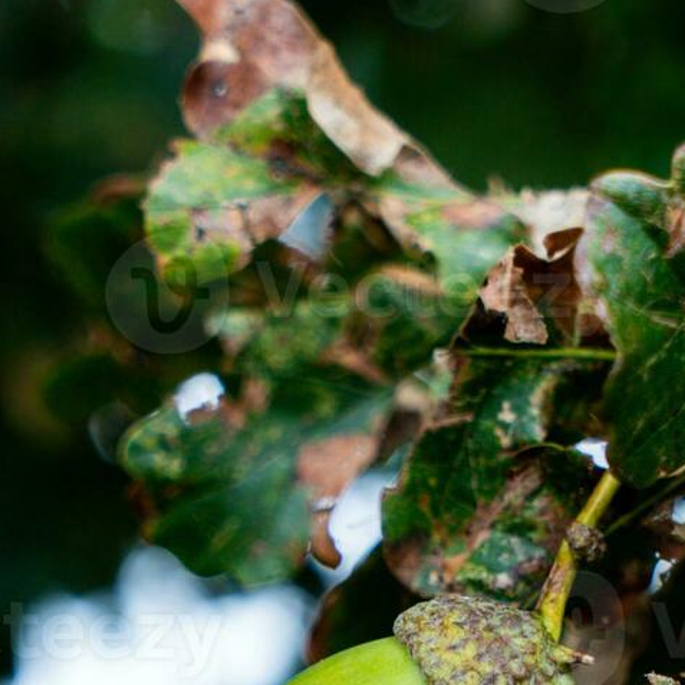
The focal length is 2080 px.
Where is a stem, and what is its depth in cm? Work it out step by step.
Pixel: (569, 560)
Edge pixels: (544, 625), (609, 473)
Apparent span = √((609 - 544)² + (625 - 473)²) = 165 px
Physical span ≈ 1.2 cm
Depth = focal length × physical span / apparent span = 2080 × 1.2 / 165 = 15.1 cm
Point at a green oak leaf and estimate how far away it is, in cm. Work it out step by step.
Pixel: (254, 471)
Edge pixels: (148, 526), (387, 408)
Apparent span = √((387 - 148)² + (526 - 408)²) = 267 px
Physical span ≈ 2.3 cm
Depth = focal length × physical span / apparent span = 2080 × 2.3 / 267 = 17.9 cm
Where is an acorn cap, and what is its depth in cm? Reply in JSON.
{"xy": [493, 682], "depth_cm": 14.2}
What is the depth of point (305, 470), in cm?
18.1
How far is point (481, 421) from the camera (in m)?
0.159
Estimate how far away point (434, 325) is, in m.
0.178
